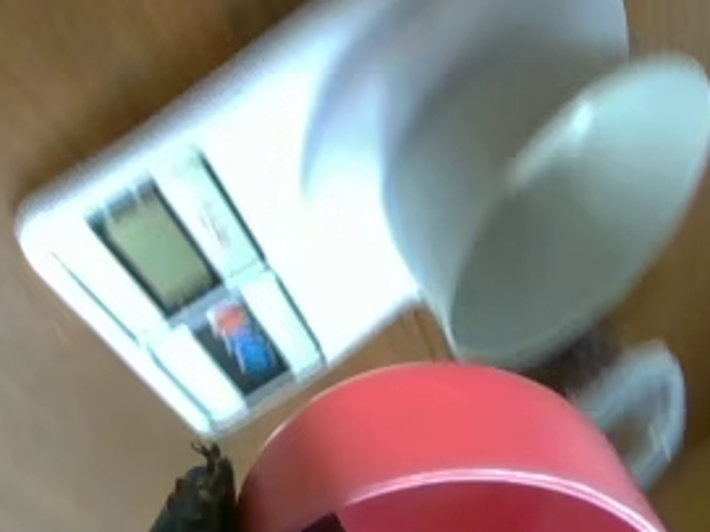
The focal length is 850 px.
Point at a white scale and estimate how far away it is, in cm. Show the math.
Pixel: (226, 239)
Edges: (117, 353), (619, 1)
Apparent size = √((619 - 117)² + (353 - 1)²) = 613 px
True size ≈ 21.9 cm
Depth = focal length × true size / apparent size = 850 × 21.9 / 613 = 30.4 cm
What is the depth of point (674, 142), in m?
0.305
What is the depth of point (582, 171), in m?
0.332
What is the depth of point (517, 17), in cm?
27.8
